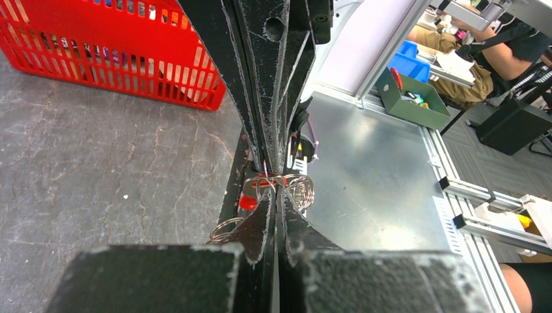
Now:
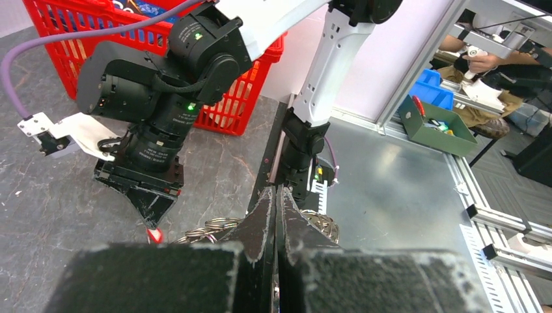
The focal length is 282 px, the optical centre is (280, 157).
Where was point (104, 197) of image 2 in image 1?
[66, 183]
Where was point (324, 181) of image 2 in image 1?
[304, 157]
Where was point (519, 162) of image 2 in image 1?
[481, 131]
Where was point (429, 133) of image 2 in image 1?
[406, 106]
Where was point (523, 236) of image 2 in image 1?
[488, 205]
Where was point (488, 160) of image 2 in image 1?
[454, 130]
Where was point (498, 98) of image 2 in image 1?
[470, 70]
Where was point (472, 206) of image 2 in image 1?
[445, 178]
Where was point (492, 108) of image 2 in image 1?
[463, 80]
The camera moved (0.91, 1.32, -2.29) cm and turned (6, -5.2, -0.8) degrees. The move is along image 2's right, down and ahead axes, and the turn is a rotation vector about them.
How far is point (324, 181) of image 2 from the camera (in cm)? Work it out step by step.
In image 1: (304, 157)
Lens distortion: small
With the camera's turn undone = (304, 157) rotated by (-6, 5.2, 0.8) degrees = (330, 187)
Parallax in x = 330 - 324 = 6 px, too small to triangulate
Estimated depth ~ 64.3 cm
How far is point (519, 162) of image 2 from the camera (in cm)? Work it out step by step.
In image 1: (481, 131)
Lens distortion: small
With the camera's turn undone = (481, 131) rotated by (-6, 5.2, 0.8) degrees = (522, 163)
Parallax in x = 522 - 519 = 3 px, too small to triangulate
Estimated depth ~ 258.2 cm
